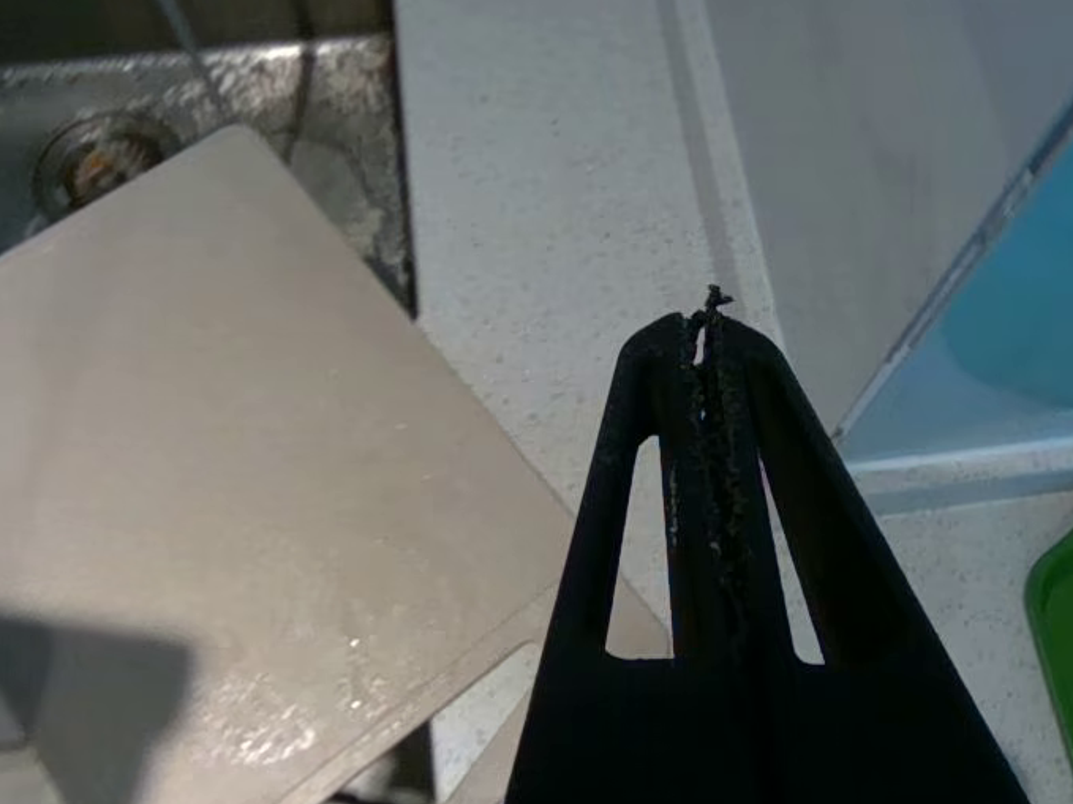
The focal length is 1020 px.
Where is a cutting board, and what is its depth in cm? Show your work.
Location: (236, 522)
Edges: (4, 691), (484, 409)
Apparent size = sqrt((484 - 4)**2 + (691 - 409)**2) = 557 px
True size ~ 24.6 cm
Depth = focal length * true size / apparent size = 1020 * 24.6 / 557 = 45.0 cm
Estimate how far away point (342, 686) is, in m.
0.45
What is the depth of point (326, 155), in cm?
81.4
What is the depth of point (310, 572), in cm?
47.0
